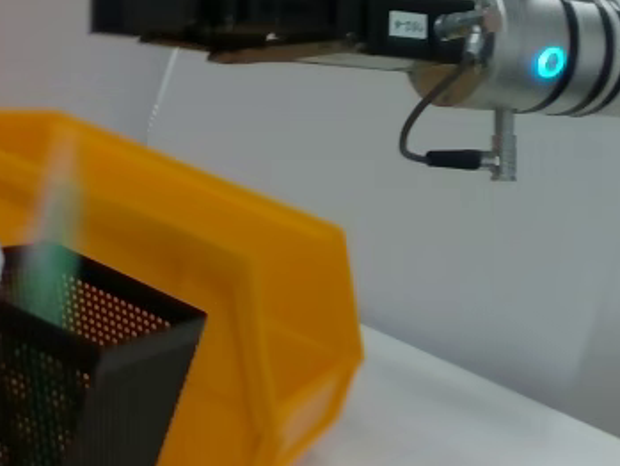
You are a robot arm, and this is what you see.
The picture puts pixel (57,420) at a depth of 32.7 centimeters.
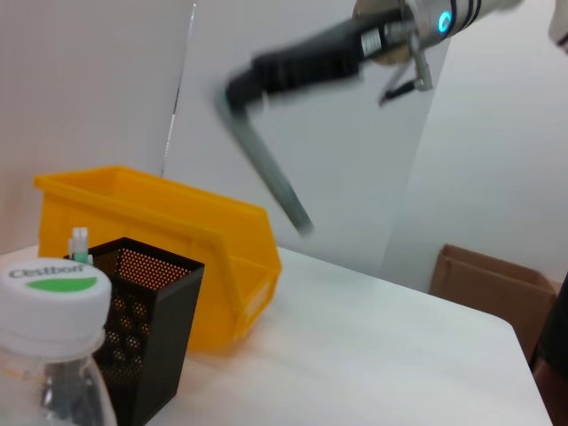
The picture puts pixel (75,140) at a depth of 66.4 centimeters.
